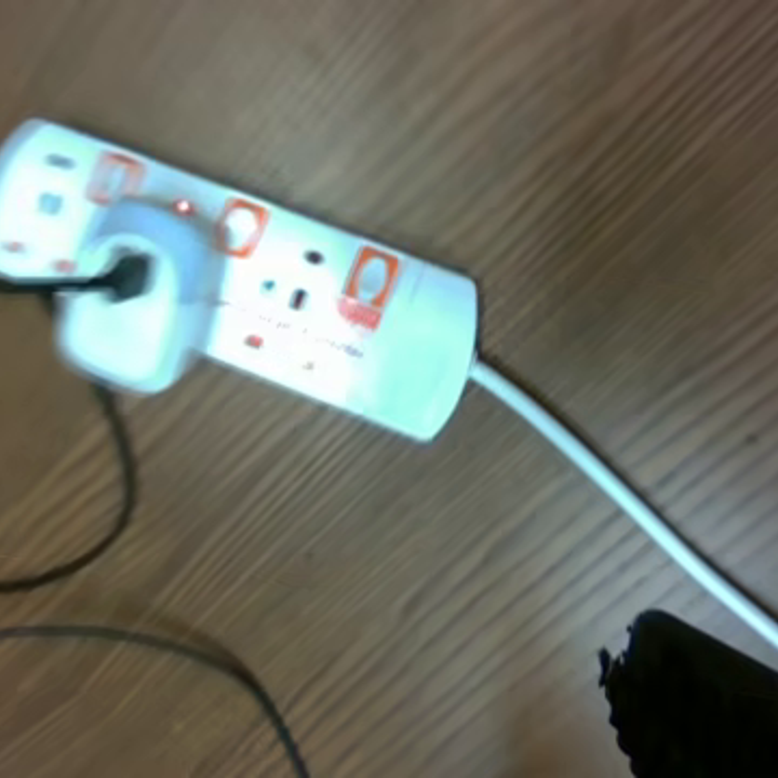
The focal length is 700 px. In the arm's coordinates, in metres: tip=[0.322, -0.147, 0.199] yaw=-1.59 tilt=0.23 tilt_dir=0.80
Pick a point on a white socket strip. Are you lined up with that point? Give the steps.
White socket strip: at (344, 320)
Spot straight below the gripper: (371, 350)
Error right in the image ≈ -0.010 m
Error up in the image ≈ 0.011 m
Image right, in the arm's axes = (cos(yaw), sin(yaw)) = (cos(-1.59), sin(-1.59)) = (-0.019, -1.000)
Image up, in the arm's axes = (-sin(yaw), cos(yaw)) = (1.000, -0.019)
Move = error right × image right + error up × image up = -0.010 × (-0.019, -1.000) + 0.011 × (1.000, -0.019) = (0.011, 0.010) m
Target = tip + move = (0.322, -0.147) + (0.011, 0.010) = (0.333, -0.137) m
Distance to move = √(0.011² + 0.010²) = 0.015 m
Lined up (within 0.02 m)? 0.015 < 0.02, so yes
